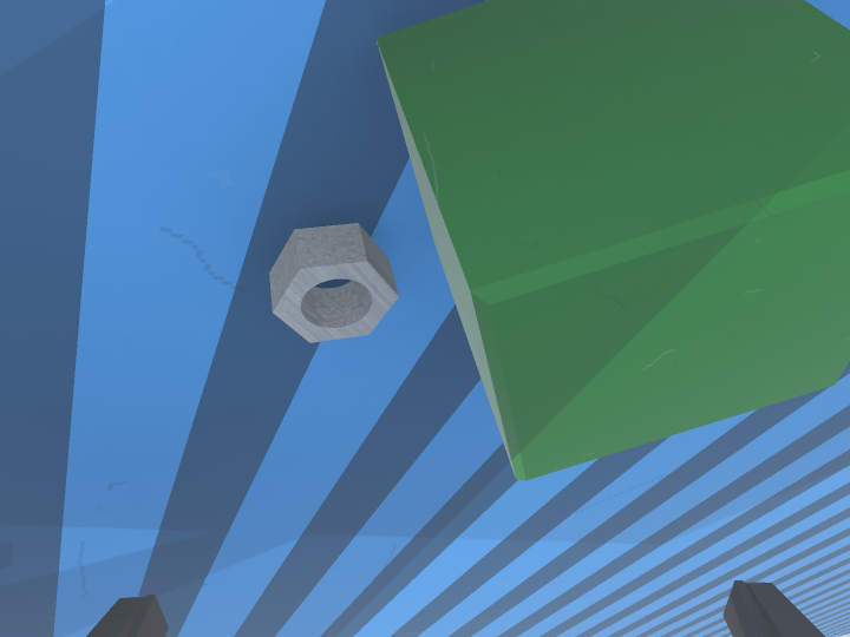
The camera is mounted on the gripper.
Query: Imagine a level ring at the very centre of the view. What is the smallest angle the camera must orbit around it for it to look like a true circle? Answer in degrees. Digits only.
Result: 51
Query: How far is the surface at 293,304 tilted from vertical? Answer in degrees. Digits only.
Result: 90
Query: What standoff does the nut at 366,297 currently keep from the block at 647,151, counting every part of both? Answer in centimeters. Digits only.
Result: 0.8
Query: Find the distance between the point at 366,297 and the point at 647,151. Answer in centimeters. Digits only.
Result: 5.3
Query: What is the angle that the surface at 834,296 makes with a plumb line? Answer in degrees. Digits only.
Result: 90
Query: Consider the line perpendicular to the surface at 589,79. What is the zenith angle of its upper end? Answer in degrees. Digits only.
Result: 90
